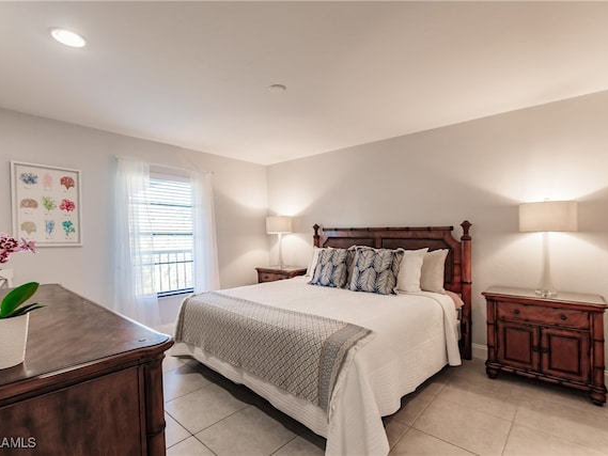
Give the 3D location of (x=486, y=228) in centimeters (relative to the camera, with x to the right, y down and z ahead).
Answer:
(186, 0, 312)

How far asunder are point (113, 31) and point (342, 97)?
1.70 m

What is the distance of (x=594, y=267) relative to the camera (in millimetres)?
2590

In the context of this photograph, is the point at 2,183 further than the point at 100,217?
No

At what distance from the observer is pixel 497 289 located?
2846 millimetres

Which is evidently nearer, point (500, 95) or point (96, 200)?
point (500, 95)

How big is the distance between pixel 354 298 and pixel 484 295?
116 centimetres

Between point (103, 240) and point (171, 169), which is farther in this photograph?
point (171, 169)

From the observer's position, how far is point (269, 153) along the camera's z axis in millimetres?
4524

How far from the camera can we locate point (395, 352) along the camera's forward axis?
6.73 ft

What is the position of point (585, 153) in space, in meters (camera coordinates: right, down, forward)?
(2.42, -0.64, 2.63)

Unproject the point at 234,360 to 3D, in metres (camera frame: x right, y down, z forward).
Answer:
(-0.54, 1.02, 2.37)

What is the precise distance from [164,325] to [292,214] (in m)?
2.39

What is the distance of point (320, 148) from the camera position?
4327 millimetres

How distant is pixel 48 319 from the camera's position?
130 cm

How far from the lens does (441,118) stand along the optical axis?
316 cm

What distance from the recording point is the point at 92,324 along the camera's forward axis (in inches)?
48.1

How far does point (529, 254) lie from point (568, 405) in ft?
4.06

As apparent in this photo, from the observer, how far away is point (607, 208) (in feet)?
8.32

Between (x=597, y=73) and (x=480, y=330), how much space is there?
242 centimetres

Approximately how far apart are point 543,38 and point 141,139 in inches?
155

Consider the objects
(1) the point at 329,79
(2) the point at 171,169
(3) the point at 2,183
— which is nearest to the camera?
(1) the point at 329,79

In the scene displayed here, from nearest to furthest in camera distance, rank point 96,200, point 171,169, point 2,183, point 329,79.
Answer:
point 329,79, point 2,183, point 96,200, point 171,169
